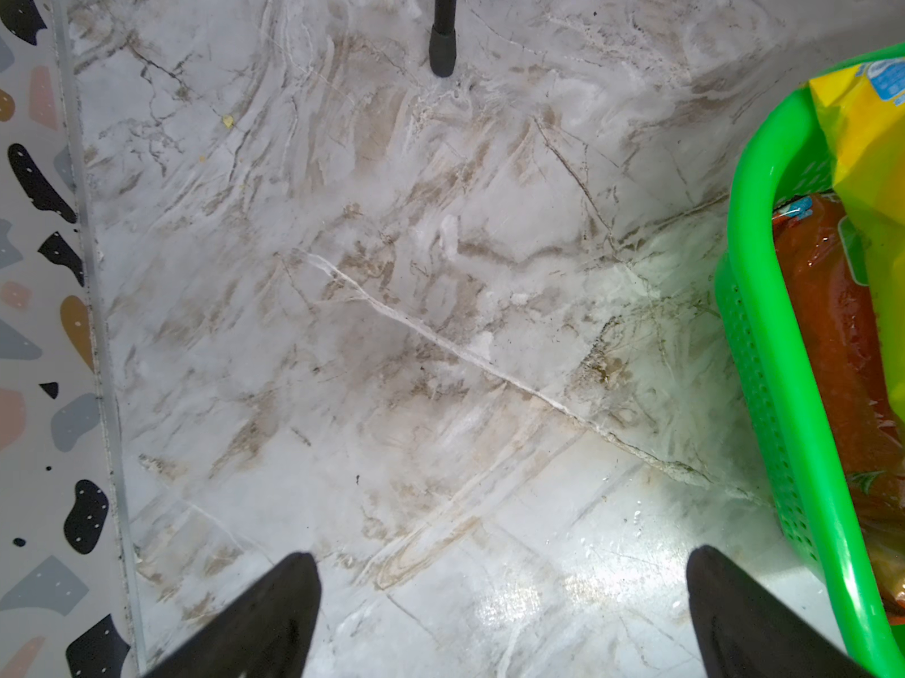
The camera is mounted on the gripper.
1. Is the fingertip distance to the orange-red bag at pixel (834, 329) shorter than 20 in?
Yes.
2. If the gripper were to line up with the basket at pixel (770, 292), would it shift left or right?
Right.
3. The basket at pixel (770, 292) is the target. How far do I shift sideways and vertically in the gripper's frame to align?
10.4 cm to the right / 4.1 cm up.
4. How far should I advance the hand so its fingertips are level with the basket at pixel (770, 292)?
7.9 cm.
